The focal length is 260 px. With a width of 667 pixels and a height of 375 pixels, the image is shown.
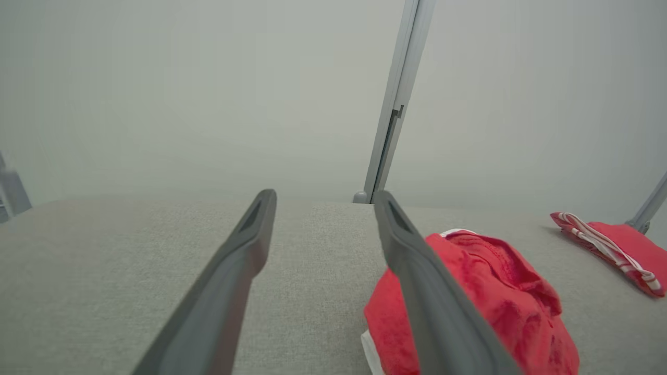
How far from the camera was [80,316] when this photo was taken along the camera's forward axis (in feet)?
0.697

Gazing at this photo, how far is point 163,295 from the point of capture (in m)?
0.242

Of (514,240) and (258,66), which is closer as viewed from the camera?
(514,240)

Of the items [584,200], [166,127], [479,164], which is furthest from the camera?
[584,200]

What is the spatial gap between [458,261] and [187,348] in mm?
214

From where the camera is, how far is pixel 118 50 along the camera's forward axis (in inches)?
21.06

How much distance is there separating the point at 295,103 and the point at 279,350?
531 millimetres

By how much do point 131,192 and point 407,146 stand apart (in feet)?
2.514

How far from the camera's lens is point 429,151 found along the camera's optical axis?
2.364 feet

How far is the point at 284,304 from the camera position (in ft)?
0.810

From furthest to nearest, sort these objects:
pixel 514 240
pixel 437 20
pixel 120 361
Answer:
1. pixel 437 20
2. pixel 514 240
3. pixel 120 361

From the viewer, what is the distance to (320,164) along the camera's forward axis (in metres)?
0.703

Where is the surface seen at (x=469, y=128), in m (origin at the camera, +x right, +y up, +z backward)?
(0.380, 0.144, -0.698)

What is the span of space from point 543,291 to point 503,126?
644mm

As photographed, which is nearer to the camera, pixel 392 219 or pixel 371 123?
pixel 392 219

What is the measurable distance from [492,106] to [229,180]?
738mm

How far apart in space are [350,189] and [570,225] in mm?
483

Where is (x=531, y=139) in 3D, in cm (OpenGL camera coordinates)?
(58.2, 12.1, -72.7)

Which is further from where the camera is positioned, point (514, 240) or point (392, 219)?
point (514, 240)

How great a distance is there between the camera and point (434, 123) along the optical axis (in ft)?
2.240

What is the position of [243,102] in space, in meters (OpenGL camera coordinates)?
(-0.212, 0.187, -0.612)

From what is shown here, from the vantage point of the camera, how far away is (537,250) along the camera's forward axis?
15.17 inches

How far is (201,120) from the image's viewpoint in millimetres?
620
